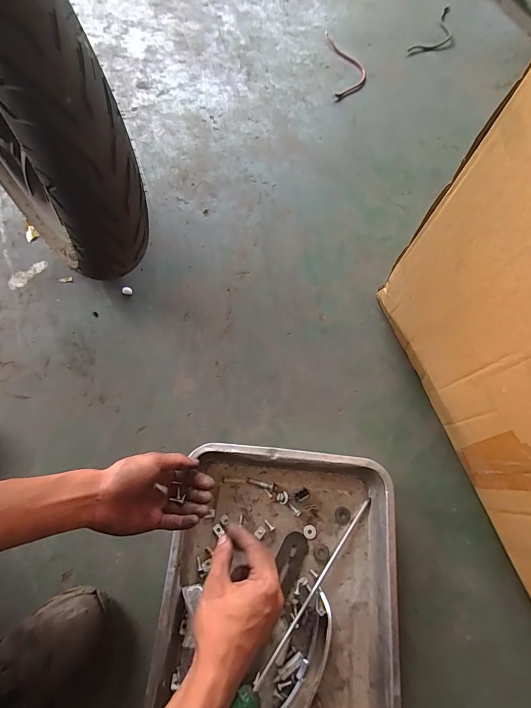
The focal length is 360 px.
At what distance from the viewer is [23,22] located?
28.0 centimetres

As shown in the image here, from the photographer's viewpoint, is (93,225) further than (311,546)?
No

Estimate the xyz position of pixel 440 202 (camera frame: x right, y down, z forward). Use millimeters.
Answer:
(219, -190, 446)

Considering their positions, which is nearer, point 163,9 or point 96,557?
point 96,557

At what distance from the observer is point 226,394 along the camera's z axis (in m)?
0.58

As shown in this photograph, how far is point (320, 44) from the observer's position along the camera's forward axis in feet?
2.96

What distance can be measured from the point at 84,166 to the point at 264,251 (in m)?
0.38

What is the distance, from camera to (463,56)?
2.978 ft

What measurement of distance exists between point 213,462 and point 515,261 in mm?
452

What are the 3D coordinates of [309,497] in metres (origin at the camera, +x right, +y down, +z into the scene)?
(0.065, 0.210, 0.522)

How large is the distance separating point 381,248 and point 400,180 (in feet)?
0.62

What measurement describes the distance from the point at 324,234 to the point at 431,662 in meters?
0.69

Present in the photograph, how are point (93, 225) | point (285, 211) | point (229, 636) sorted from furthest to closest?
point (285, 211) → point (93, 225) → point (229, 636)

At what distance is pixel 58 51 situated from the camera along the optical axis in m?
0.30

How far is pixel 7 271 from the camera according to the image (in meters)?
0.63

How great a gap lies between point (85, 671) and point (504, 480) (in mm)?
552

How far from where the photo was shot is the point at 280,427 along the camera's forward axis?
0.57 m

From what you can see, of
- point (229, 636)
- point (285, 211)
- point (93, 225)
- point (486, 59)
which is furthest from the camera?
point (486, 59)

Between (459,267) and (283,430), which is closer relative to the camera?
(459,267)

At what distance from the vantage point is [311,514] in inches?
20.43

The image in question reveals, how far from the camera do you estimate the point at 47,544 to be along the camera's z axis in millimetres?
491

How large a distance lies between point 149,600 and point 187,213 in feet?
2.13

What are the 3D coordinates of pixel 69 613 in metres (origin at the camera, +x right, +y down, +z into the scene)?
(-0.234, 0.311, 0.426)
